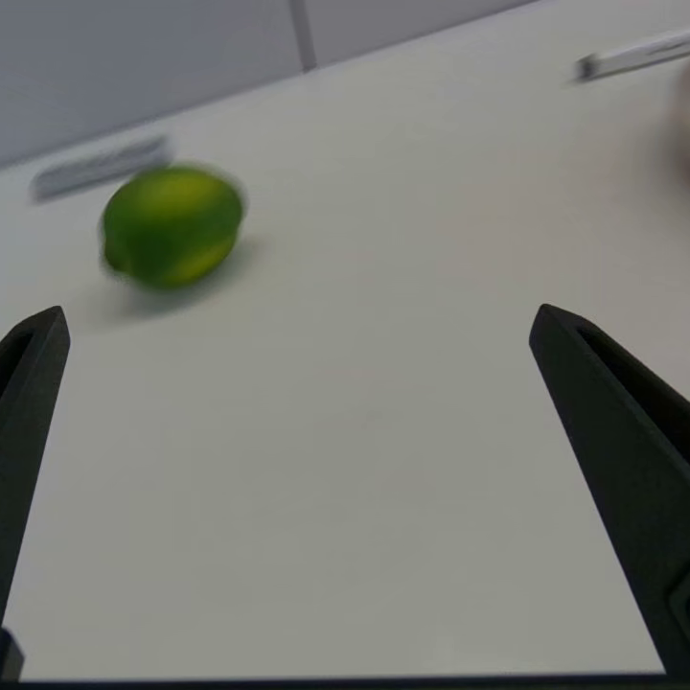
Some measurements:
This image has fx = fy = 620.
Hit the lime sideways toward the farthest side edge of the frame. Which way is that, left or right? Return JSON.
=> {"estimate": "right"}
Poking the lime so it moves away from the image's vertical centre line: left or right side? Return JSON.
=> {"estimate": "right"}
